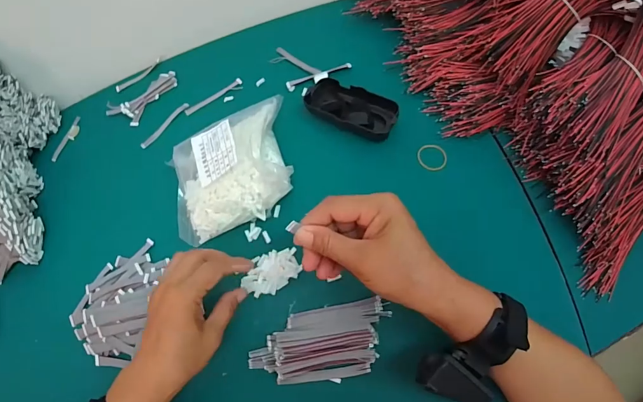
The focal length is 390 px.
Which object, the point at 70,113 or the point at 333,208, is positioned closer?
the point at 333,208

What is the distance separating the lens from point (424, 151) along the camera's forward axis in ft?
1.411

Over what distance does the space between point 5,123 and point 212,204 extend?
381 mm

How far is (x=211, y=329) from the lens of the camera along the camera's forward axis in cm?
30.5

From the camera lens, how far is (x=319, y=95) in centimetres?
45.9

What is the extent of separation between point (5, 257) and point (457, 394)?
1.849 feet

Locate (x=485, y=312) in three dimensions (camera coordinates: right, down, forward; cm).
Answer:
(12.5, 8.0, 26.6)

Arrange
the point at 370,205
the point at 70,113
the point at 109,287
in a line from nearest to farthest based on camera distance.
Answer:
the point at 370,205 → the point at 109,287 → the point at 70,113

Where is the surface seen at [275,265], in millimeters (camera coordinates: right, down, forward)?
(-45, 63, 382)

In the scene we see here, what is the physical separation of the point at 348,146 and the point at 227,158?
0.140 m

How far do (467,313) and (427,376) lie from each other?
0.056 meters

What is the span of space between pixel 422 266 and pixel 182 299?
185 millimetres

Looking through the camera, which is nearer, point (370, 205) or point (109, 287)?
point (370, 205)

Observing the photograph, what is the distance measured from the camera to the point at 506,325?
0.832 ft

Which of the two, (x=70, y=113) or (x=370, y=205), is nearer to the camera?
(x=370, y=205)

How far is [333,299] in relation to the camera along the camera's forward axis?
14.53 inches

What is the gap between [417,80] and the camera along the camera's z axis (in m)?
0.458

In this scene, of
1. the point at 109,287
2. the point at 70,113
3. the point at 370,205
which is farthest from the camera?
the point at 70,113

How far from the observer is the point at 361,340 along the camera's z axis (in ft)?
1.106

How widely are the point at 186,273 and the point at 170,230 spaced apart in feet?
0.457

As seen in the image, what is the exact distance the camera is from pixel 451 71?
1.420 ft

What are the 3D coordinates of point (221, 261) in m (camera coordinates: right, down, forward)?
(-0.087, 0.053, 0.331)

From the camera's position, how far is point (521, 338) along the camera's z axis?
249 mm
